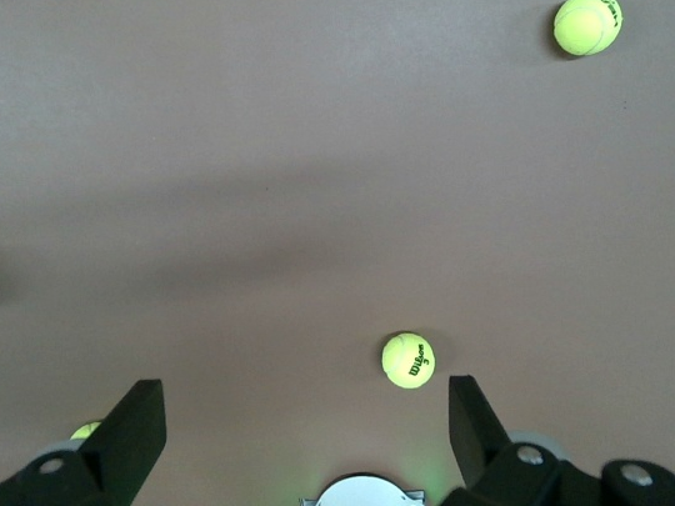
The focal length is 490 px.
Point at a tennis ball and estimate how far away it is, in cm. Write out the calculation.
Position in the image: (588, 24)
Opposite edges: (567, 2), (609, 44)
Size in pixels = sqrt((609 - 567)**2 + (44 - 2)**2) = 59 px
True size ~ 6.3 cm
Distance = focal length * true size / size in pixels = 490 * 6.3 / 59 = 52.3 cm
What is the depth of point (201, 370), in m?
0.673
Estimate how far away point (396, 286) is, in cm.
63.3
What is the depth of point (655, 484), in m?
0.092
